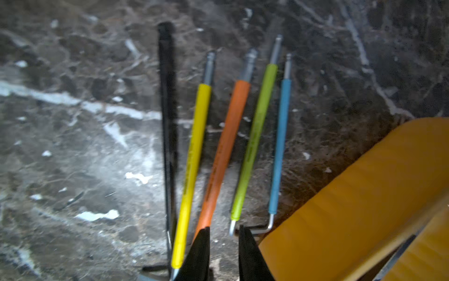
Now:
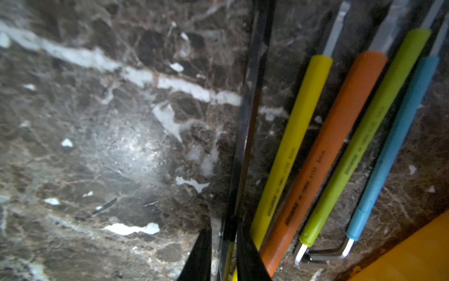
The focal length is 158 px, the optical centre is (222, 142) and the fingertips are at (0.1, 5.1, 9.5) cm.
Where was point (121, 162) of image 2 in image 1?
[85, 165]
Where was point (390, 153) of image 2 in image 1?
[279, 144]
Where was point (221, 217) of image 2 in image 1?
[165, 202]
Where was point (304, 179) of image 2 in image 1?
[213, 166]
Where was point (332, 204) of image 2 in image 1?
[245, 185]
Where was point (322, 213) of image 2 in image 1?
[240, 193]
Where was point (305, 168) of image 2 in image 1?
[214, 158]
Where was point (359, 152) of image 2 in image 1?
[253, 145]
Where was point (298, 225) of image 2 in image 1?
[215, 200]
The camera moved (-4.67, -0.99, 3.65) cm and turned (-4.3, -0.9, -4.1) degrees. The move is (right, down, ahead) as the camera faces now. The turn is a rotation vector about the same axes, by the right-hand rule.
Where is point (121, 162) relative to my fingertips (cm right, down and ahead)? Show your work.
Same point in image 1: (85, 165)
Lens distortion: small
With the camera's turn undone = (85, 165) rotated by (4.3, 0.9, 4.1) degrees = (89, 143)
Shift in x = 89 - 121 = -32 px
Pixels from centre = 89 - 222 = -133 px
Depth = (focal length × move right - pixels from centre × move ahead) / shift = (158 × (-4.67) - (-133) × 3.65) / (-32) = (-737.86 - (-485.45)) / (-32) = -252.41 / (-32) = 7.9 cm
Right of the camera = (x - centre x) × depth / focal length = (121 - 222) × 7.9 / 158 = -5.1 cm
Down from the camera = (y - centre y) × depth / focal length = (162 - 142) × 7.9 / 158 = 1.0 cm
Offset = (right, down, depth) - fingertips = (-5.1, 1.0, 7.9) - (0.1, 5.1, 9.5) = (-5.2, -4.1, -1.6) cm
Between the fingers? no
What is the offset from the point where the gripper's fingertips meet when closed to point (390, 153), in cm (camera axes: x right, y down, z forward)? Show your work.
Same point in image 1: (279, 144)
Lens distortion: small
With the camera's turn undone = (279, 144) rotated by (4.3, 0.9, 4.1) degrees = (282, 136)
Shift in x = 282 - 390 = -108 px
Pixels from centre = 282 - 222 = 60 px
Depth = (focal length × move right - pixels from centre × move ahead) / shift = (158 × (-4.67) - 60 × 3.65) / (-108) = (-737.86 - 219) / (-108) = -956.86 / (-108) = 8.9 cm
Right of the camera = (x - centre x) × depth / focal length = (390 - 222) × 8.9 / 158 = 9.5 cm
Down from the camera = (y - centre y) × depth / focal length = (153 - 142) × 8.9 / 158 = 0.6 cm
Offset = (right, down, depth) - fingertips = (9.5, 0.6, 8.9) - (0.1, 5.1, 9.5) = (9.4, -4.5, -0.6) cm
Between the fingers? no
